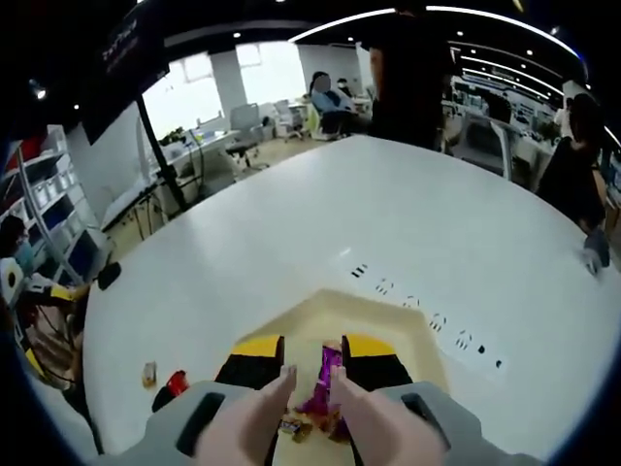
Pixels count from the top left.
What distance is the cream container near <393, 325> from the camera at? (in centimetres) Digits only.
19.3

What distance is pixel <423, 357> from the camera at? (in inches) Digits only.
6.1

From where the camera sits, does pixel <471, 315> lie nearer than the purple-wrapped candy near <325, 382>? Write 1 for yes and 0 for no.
0

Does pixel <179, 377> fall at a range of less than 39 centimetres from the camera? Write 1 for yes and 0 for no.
1

